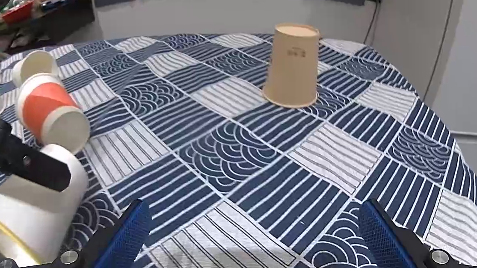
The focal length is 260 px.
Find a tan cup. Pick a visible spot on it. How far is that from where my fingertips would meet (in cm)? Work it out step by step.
Where the fingertips would meet: pixel (253, 201), depth: about 12.9 cm
Tan cup: pixel (293, 68), depth: about 28.4 cm
Forward = object depth - fingertip depth = 28.4 - 12.9 = 15.5 cm
Right of the fingertips: about 4.6 cm
Down from the fingertips: about -10.3 cm
Distance = sqrt(forward^2 + right^2 + down^2) = sqrt(15.5^2 + 4.6^2 + (-10.3)^2) = 19.2 cm
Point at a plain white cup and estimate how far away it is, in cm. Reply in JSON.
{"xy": [32, 217], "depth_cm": 11.7}
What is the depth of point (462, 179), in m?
0.213
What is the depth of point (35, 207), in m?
0.121
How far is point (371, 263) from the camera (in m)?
0.156
